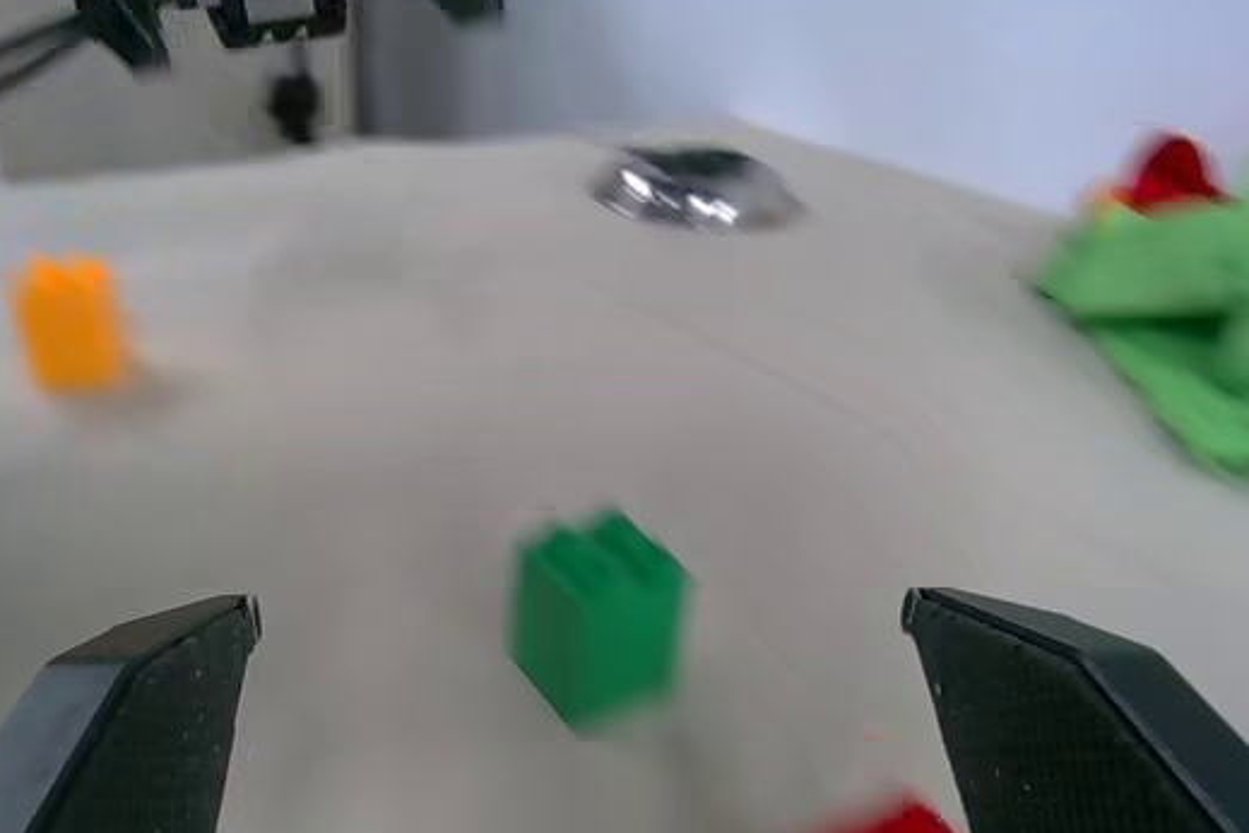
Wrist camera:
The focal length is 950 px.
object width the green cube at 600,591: 42mm.
